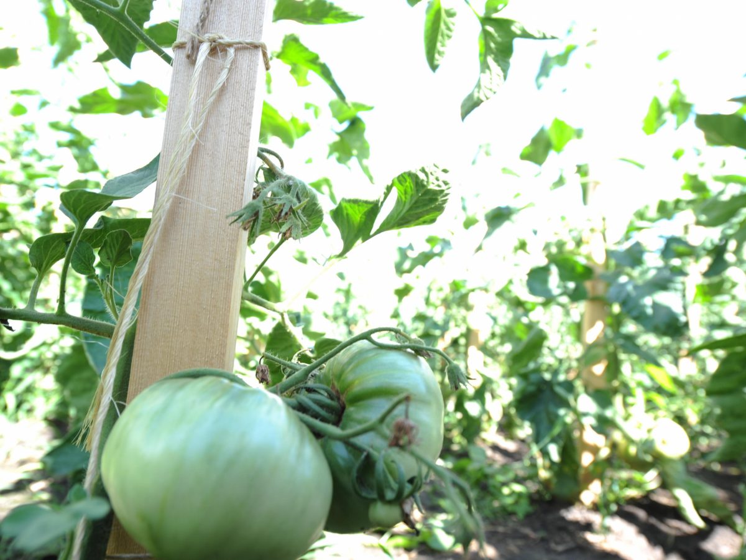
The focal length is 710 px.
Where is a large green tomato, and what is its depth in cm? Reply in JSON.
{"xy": [368, 402], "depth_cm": 31.8}
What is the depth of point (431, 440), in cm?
30.9
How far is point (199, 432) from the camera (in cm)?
25.8
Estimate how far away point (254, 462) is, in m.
0.26
